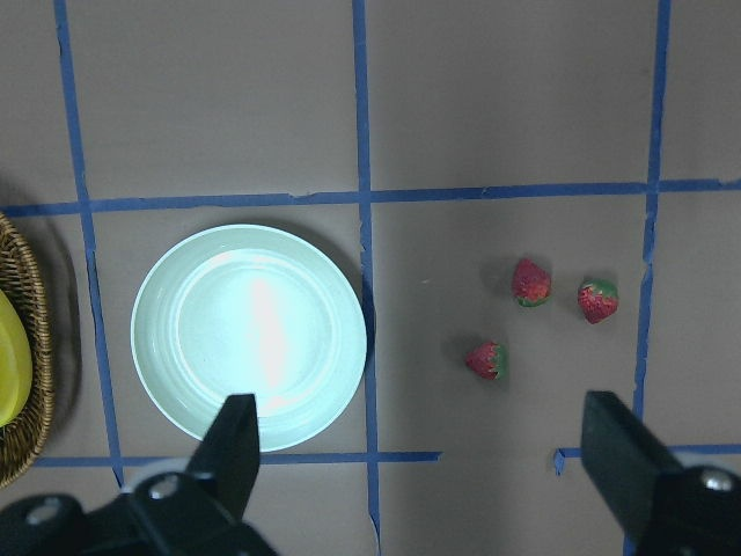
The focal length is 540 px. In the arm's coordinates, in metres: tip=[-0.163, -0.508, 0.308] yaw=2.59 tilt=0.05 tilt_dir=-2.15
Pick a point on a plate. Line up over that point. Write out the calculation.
Plate: at (246, 309)
Going straight down, the gripper lands at: (401, 266)
Gap right in the image ~ -0.133 m
Gap up in the image ~ -0.036 m
Image right, in the arm's axes = (cos(yaw), sin(yaw)) = (cos(2.59), sin(2.59)) = (-0.852, 0.524)
Image up, in the arm's axes = (-sin(yaw), cos(yaw)) = (-0.524, -0.852)
Move = gap right * image right + gap up * image up = -0.133 * (-0.852, 0.524) + (-0.036) * (-0.524, -0.852) = (0.132, -0.039) m
New position = tip + move = (-0.163, -0.508) + (0.132, -0.039) = (-0.031, -0.547) m
Length of the move = sqrt(0.132**2 + (-0.039)**2) = 0.138 m
Lined up before the move (within 0.02 m)? 0.138 >= 0.02, so no
